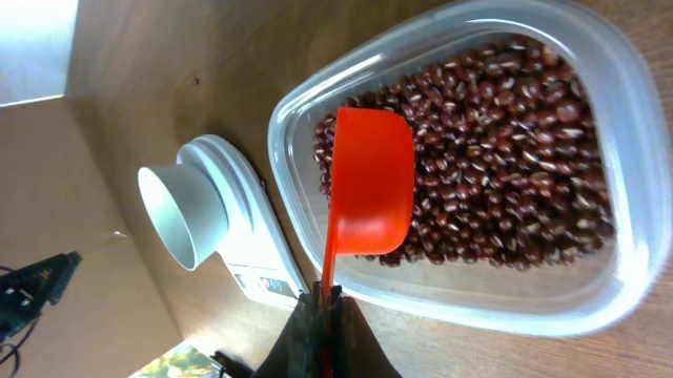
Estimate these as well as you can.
[request] Is the surface at (136, 37) nearer to the camera than the surface at (314, 91), or the other way round?
[reply] The surface at (314, 91)
[request] Compute the depth of the surface at (179, 345) in camera coordinates.
[reply] 108.8 cm
[request] What's the distance from my viewpoint to the surface at (631, 32)?
[reply] 12.8 cm
[request] Range to the surface at (457, 183)?
[reply] 14.9 cm
[request] Checking: how far is the surface at (618, 316) from my camera right now?
[reply] 10.0 cm
[request] For this image, is the surface at (546, 17) less than 5 cm away from the camera?
[reply] No
[request] Straight-line distance, the surface at (314, 91) to the surface at (546, 17)?
[reply] 9.4 cm
